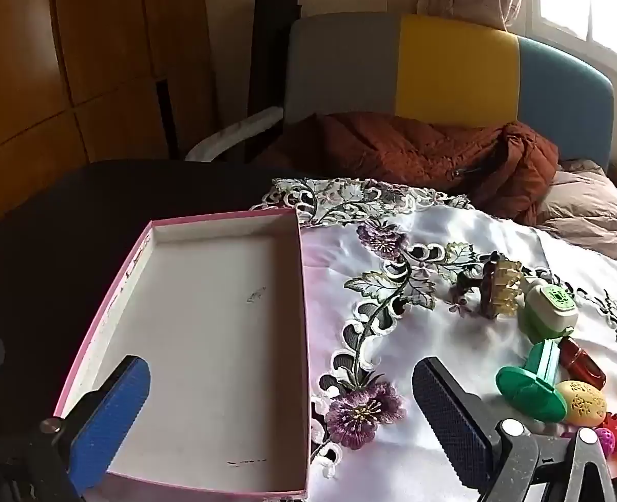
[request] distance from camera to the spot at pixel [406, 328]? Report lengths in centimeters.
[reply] around 26.6 centimeters
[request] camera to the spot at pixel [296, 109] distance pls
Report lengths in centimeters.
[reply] around 98.9 centimeters
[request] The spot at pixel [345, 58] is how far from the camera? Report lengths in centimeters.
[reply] around 85.8 centimeters
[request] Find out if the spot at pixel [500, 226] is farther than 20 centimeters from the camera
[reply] yes
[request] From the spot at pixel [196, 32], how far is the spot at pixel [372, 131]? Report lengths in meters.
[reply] around 1.000 meters
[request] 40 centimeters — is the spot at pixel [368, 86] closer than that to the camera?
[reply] no
